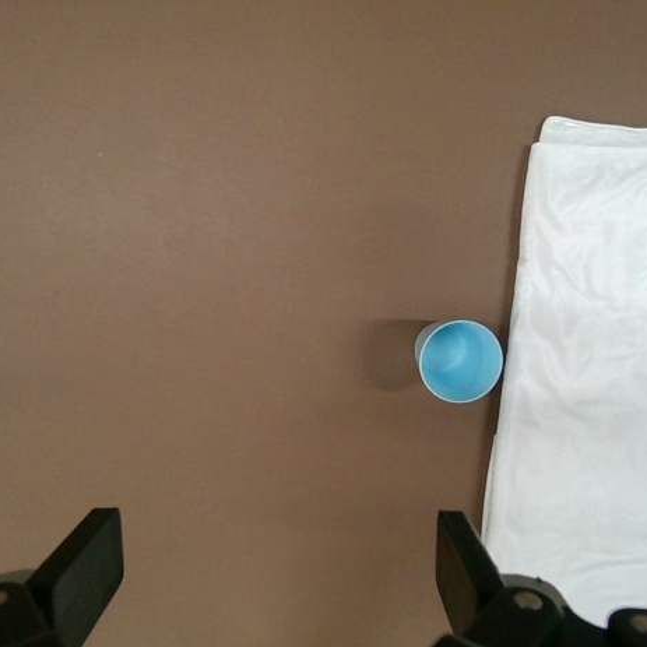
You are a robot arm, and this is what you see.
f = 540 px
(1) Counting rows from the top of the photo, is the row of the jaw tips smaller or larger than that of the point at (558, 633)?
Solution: The row number is smaller for the jaw tips.
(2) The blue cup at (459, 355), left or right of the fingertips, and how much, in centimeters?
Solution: Close to 16.2 cm to the right.
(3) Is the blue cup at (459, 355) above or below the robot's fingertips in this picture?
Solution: In the picture, the blue cup at (459, 355) is above the robot's fingertips.
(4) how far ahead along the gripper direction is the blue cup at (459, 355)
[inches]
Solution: The blue cup at (459, 355) is 15.9 in ahead.
